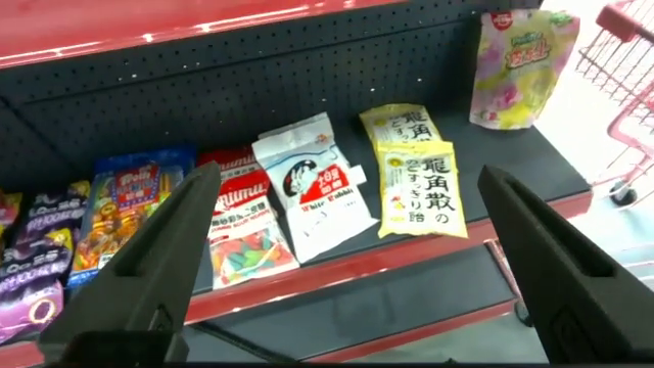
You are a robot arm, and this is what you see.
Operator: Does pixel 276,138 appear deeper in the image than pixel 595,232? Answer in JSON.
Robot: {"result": false}
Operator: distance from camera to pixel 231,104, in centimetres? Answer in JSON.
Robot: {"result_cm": 59.0}
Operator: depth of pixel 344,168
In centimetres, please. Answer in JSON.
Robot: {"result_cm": 55.5}
